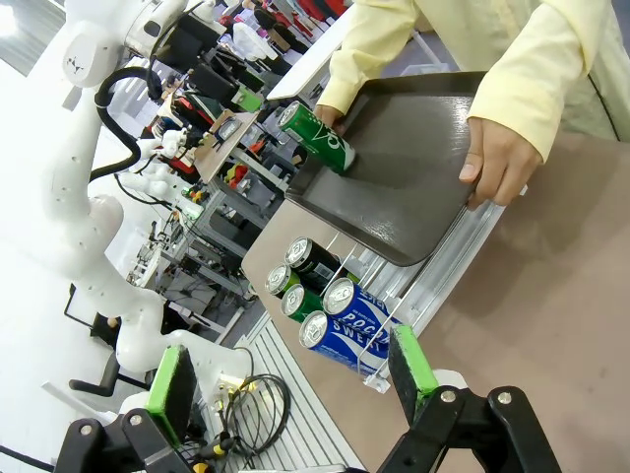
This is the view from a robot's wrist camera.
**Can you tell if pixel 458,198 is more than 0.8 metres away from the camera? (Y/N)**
N

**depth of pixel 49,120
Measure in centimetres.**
309.8 centimetres

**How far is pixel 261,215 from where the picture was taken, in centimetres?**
301.6 centimetres

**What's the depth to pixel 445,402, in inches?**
3.6 inches

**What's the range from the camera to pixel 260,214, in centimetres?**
290.6 centimetres

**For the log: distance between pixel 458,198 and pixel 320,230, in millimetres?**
497 millimetres

